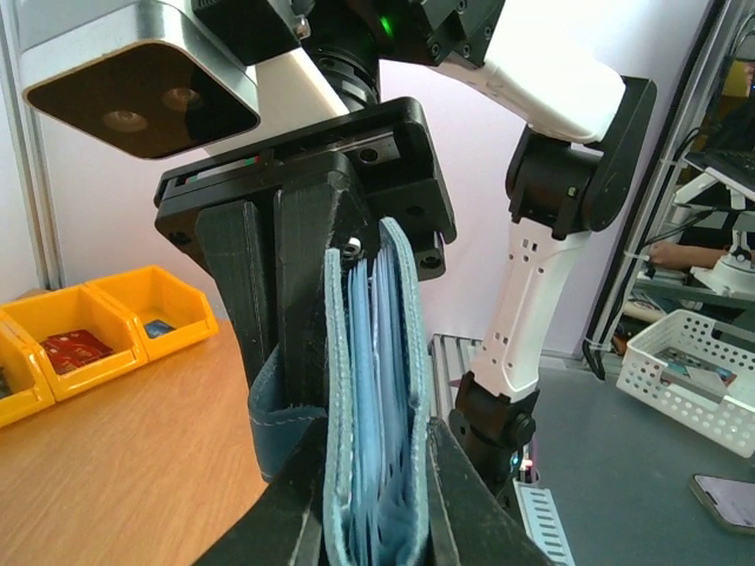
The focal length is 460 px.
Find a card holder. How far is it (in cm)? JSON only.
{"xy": [375, 524], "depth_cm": 6.3}
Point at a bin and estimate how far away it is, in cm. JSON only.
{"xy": [45, 315], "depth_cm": 67.1}
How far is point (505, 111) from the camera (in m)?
0.69
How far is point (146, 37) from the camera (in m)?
0.09
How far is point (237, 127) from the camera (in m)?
0.12
